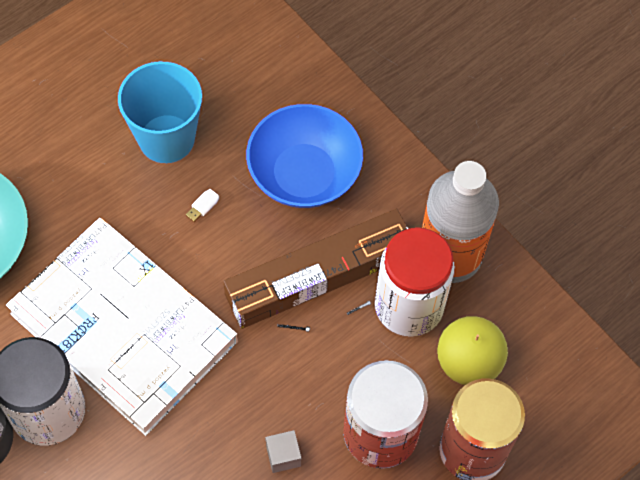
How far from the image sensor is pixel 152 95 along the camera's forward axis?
145.2 cm

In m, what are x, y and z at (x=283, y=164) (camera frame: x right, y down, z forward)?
(-0.039, -0.082, 1.461)

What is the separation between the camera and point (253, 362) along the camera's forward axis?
136.7cm

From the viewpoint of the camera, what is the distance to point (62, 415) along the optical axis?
4.165 ft

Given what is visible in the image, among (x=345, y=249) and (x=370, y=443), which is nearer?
(x=370, y=443)

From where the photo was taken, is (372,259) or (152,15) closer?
(372,259)

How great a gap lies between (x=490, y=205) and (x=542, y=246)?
3.310 ft

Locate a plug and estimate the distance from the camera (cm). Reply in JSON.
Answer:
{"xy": [202, 205], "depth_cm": 143.2}

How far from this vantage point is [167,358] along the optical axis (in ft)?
4.40

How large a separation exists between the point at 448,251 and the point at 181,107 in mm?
359

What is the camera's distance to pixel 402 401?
1236mm

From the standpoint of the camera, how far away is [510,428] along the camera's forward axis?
1215 millimetres

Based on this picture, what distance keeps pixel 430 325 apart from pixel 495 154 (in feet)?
3.42

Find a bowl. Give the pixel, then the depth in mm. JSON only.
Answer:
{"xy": [304, 155], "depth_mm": 1466}

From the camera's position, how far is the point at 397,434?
48.25 inches

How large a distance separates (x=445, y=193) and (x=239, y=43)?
14.37 inches

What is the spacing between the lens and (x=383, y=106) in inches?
59.02

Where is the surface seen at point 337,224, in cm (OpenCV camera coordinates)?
(1.9, -1.6, 143.5)

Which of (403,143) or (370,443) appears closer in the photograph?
(370,443)
